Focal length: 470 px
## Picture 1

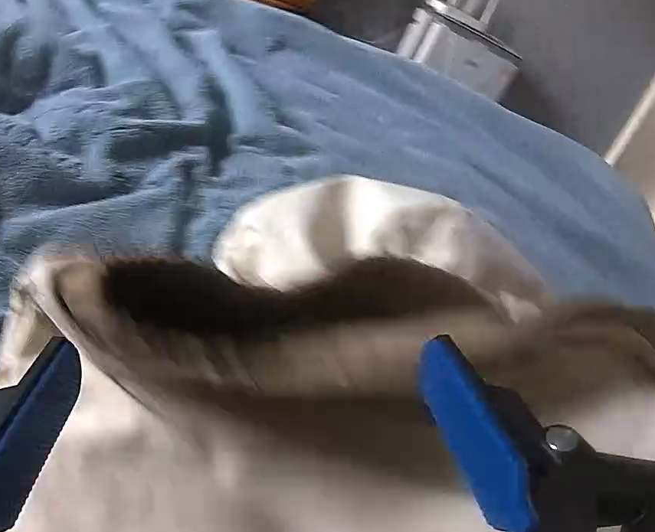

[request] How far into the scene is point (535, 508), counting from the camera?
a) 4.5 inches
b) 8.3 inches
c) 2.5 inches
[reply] c) 2.5 inches
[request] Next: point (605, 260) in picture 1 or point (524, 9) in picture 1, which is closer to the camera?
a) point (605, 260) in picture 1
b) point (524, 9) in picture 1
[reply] a) point (605, 260) in picture 1
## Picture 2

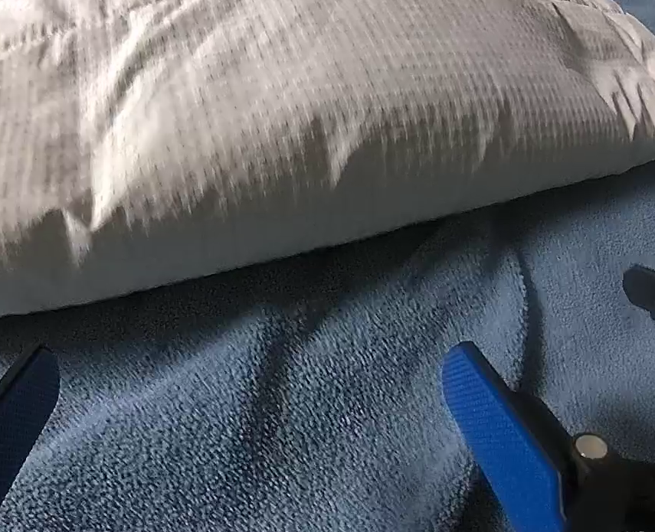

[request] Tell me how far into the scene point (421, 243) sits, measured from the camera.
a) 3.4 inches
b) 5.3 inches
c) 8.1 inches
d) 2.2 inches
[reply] c) 8.1 inches
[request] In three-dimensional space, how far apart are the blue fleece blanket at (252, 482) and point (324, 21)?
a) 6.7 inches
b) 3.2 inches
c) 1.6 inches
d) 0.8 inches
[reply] a) 6.7 inches
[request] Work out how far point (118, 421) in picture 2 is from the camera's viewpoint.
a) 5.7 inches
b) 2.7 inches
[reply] a) 5.7 inches
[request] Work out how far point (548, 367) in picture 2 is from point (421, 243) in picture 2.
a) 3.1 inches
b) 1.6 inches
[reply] a) 3.1 inches
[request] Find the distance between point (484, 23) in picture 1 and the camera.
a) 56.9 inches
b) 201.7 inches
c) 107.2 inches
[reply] a) 56.9 inches
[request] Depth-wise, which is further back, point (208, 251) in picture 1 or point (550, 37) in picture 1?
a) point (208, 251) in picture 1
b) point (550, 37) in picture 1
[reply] b) point (550, 37) in picture 1
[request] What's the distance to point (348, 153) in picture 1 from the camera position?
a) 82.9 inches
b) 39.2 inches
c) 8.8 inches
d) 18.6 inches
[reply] d) 18.6 inches
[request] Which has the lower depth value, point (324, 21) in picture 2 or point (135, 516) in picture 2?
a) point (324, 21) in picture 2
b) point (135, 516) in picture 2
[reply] b) point (135, 516) in picture 2
